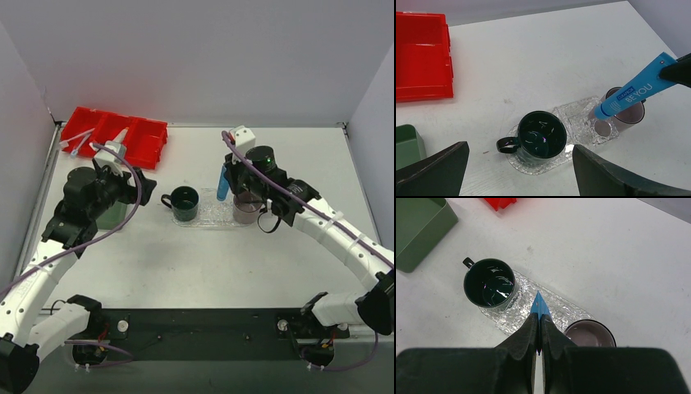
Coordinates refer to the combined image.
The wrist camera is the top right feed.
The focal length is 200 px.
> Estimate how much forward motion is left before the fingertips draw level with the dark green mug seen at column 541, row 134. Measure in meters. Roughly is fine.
Approx. 0.17 m.
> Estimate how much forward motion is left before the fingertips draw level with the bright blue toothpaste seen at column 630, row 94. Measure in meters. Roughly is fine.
Approx. 0.14 m.
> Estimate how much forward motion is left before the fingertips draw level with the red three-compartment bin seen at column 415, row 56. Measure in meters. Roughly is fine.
Approx. 0.33 m.
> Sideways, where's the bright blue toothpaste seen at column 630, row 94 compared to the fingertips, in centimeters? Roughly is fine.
Right: 15 cm.
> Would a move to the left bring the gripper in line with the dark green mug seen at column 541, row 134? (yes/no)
No.
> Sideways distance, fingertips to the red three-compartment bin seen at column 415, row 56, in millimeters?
Left: 255 mm.
